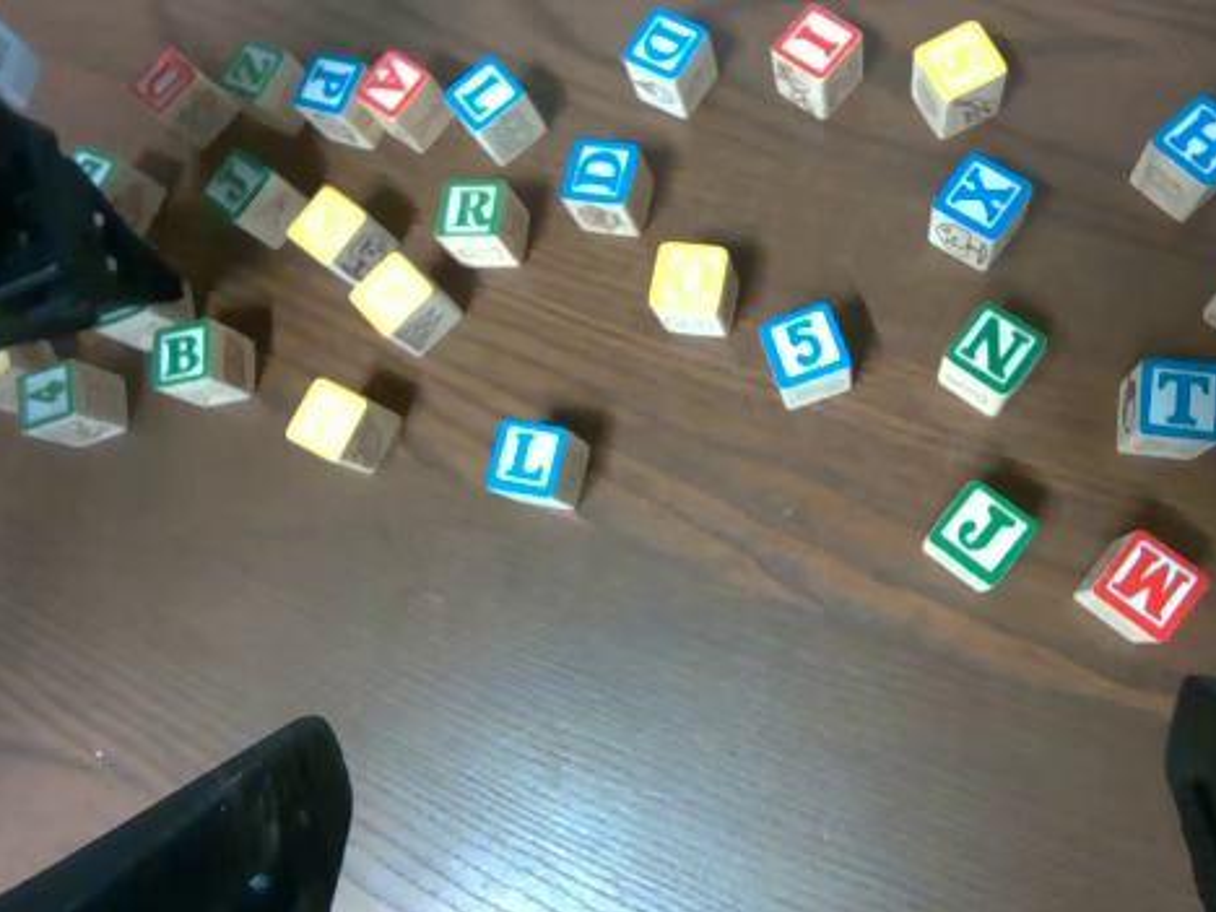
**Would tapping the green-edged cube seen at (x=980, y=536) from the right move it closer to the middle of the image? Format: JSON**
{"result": "yes"}

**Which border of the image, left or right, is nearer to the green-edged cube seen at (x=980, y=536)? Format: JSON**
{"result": "right"}

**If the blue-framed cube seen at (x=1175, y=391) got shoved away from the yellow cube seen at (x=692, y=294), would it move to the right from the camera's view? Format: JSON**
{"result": "yes"}

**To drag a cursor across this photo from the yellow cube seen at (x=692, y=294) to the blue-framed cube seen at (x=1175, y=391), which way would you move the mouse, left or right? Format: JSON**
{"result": "right"}

